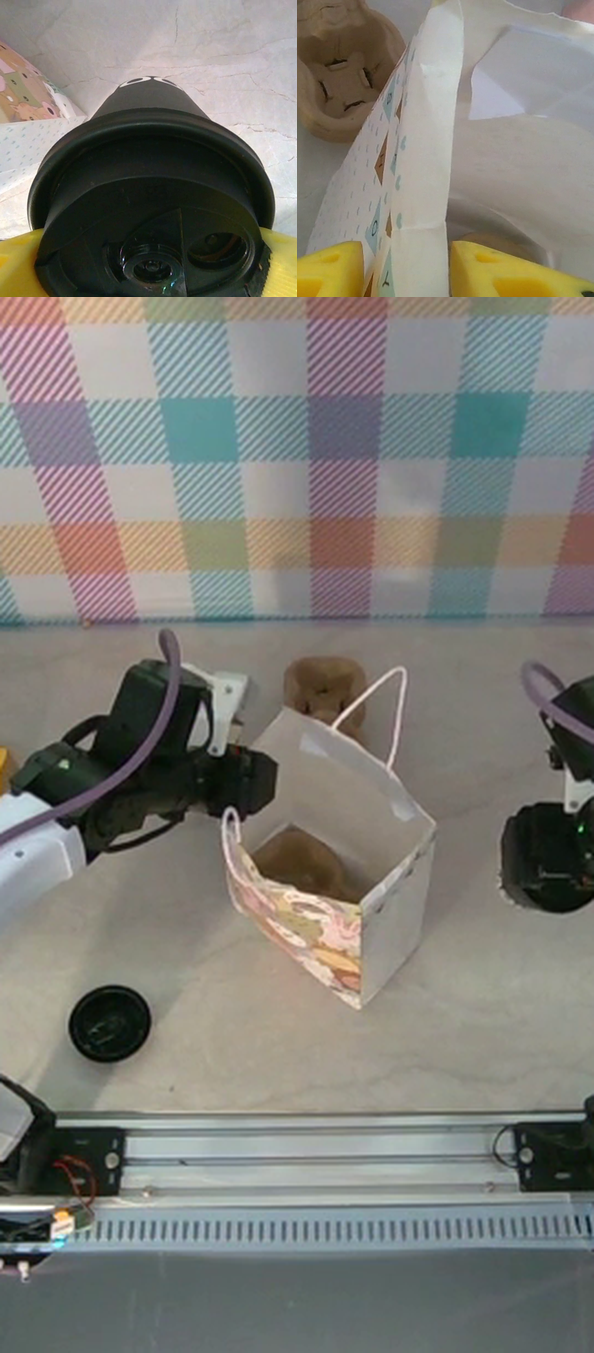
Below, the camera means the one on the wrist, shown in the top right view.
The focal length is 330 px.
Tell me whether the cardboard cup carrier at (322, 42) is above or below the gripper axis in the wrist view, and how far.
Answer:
20 mm up relative to the gripper axis.
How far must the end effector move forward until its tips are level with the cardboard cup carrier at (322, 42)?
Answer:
221 mm from the fingertips.
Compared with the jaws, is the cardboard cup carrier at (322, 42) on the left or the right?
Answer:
I'm going with left.
